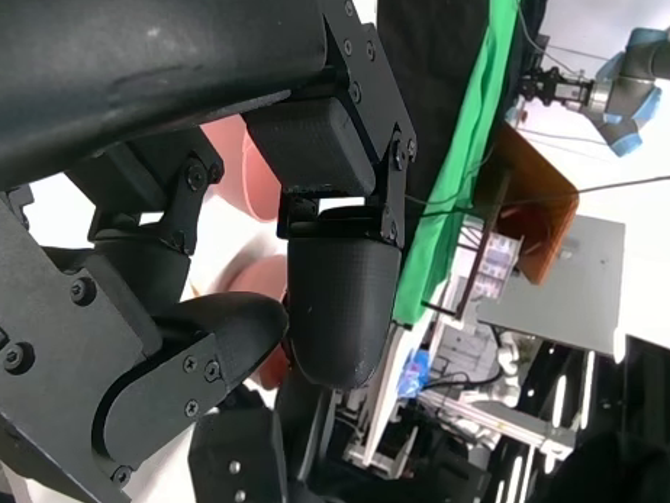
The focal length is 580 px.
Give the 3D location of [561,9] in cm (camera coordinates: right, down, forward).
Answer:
(78.5, -83.9, 193.4)

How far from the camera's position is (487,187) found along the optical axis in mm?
1296

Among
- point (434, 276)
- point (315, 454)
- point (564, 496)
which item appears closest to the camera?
point (315, 454)

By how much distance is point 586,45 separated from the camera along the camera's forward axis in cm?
198.5

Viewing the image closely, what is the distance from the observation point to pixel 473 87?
2.927 ft

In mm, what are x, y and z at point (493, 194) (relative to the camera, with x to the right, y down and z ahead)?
(346, -124, 1248)

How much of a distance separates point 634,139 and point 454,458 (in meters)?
2.786

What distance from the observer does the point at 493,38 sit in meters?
0.855

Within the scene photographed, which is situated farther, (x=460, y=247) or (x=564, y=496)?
(x=460, y=247)

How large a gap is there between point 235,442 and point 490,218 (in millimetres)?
920

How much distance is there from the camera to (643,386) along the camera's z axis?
5163 mm

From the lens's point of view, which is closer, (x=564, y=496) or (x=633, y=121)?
(x=564, y=496)

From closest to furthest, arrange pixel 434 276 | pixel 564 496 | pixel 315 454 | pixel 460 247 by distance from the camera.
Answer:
pixel 315 454
pixel 564 496
pixel 434 276
pixel 460 247

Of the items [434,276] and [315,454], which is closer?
[315,454]

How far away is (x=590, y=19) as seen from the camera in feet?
6.295

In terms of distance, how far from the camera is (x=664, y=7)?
1.801 metres

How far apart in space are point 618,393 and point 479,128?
16.645ft

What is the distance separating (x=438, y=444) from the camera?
375.4cm

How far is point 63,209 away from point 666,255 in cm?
252.2

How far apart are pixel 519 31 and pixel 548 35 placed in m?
1.059

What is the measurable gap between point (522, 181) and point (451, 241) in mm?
204

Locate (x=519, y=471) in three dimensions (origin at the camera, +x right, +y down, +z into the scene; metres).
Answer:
(1.299, 1.548, 4.100)

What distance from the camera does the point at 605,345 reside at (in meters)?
1.504
